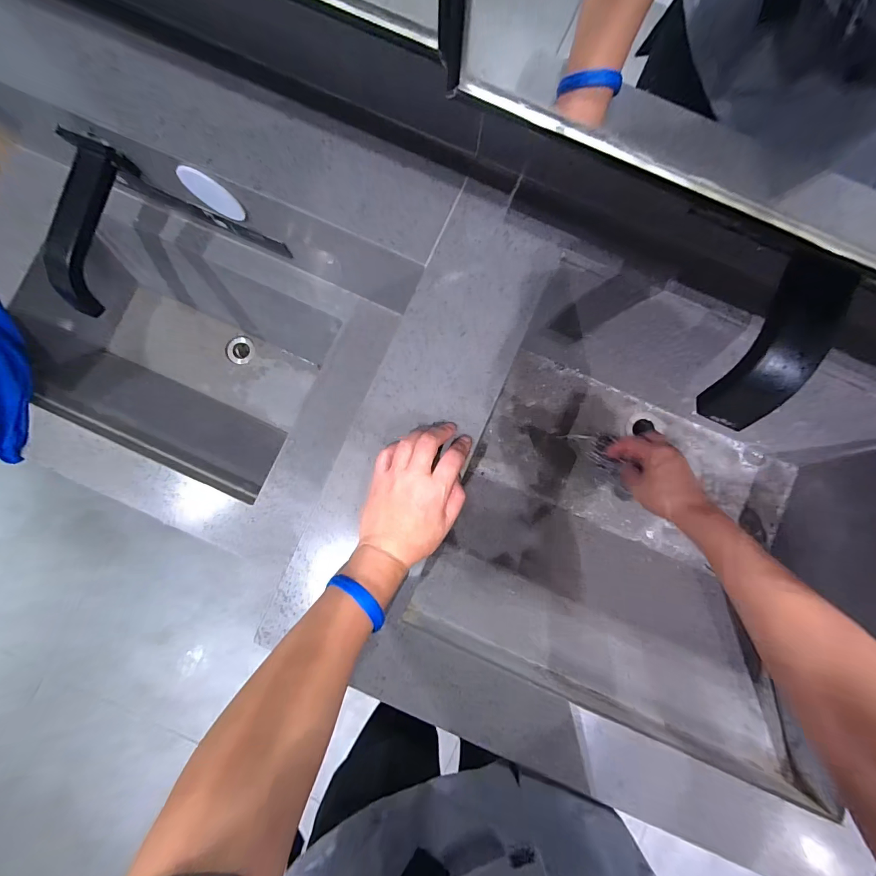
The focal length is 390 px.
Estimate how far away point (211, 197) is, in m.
0.48
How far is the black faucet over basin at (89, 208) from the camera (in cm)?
52.3
